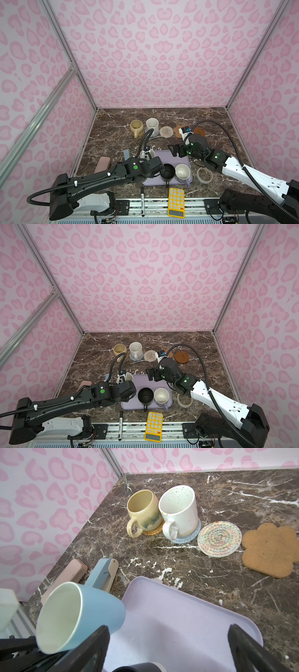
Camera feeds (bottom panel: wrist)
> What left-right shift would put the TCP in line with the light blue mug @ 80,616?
It's 4.1 in left.
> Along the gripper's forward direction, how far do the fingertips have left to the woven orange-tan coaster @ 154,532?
About 13.7 in, forward only.
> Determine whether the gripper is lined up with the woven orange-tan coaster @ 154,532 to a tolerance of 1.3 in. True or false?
false
